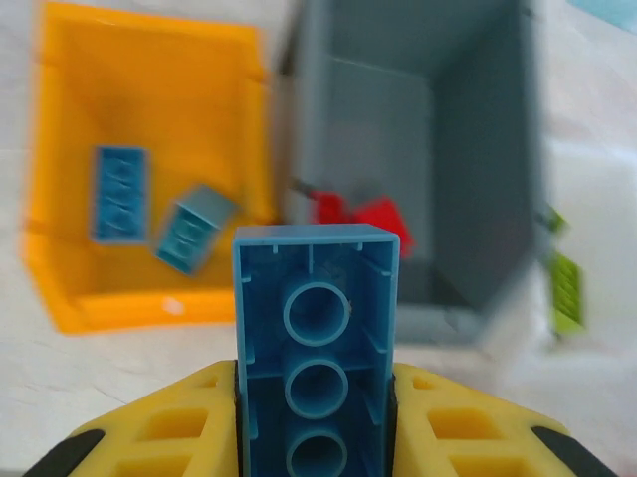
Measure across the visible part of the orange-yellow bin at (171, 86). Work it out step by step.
True span ≈ 11.9 cm
Edges: (31, 165), (270, 181)
Apparent span = sqrt((270 - 31)^2 + (181 - 165)^2) = 240 px
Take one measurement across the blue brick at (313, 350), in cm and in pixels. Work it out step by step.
True span ≈ 3.0 cm
Edges: (238, 350), (392, 350)
Apparent span = 392 - 238 = 154 px
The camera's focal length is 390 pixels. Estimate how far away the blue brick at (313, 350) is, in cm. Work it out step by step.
Distance = focal length * true span / apparent span = 390 * 3.0 / 154 = 7.6 cm
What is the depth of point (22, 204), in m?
0.255
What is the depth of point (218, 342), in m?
0.273
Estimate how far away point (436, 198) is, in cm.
32.3
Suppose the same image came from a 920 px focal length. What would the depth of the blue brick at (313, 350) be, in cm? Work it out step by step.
Distance = focal length * true span / apparent span = 920 * 3.0 / 154 = 17.9 cm
